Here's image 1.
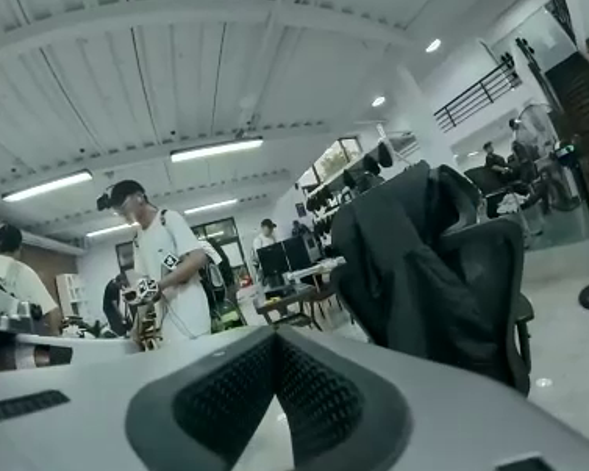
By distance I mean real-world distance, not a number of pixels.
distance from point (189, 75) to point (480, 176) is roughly 3.3 meters
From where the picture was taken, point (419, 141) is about 2.3 meters away.
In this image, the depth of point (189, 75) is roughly 1.8 meters.
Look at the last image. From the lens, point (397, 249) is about 0.5 meters away.
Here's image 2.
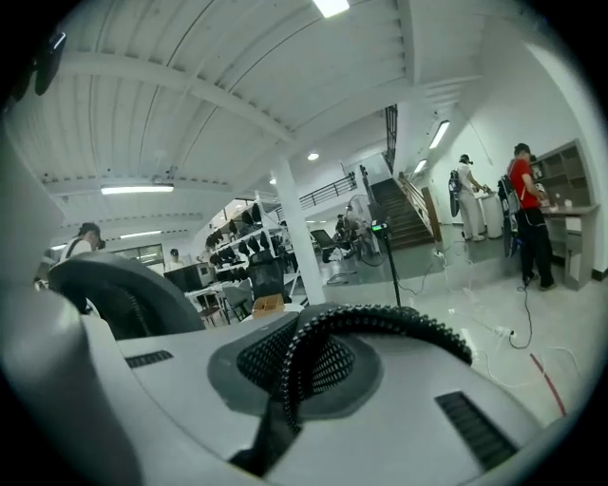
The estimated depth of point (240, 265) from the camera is 2.5 meters.
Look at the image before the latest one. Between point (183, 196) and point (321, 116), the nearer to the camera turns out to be point (321, 116).
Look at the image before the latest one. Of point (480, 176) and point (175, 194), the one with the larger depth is point (175, 194).
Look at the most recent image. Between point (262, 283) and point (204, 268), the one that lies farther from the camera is point (204, 268).
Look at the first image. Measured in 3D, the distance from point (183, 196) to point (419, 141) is 4.1 meters.
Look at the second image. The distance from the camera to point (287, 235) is 2.5 meters.
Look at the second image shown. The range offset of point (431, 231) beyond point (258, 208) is 1.0 meters.
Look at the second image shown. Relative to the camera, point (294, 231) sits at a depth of 2.3 meters.
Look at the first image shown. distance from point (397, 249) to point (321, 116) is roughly 3.5 meters
